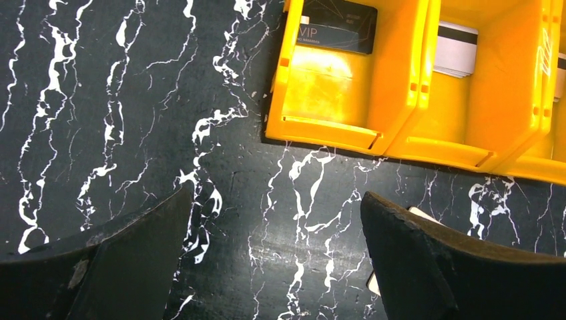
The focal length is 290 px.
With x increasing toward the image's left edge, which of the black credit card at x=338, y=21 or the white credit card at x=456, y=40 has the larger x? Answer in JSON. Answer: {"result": "the black credit card"}
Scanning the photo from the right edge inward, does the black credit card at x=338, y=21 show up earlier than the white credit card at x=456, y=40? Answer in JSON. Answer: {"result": "no"}
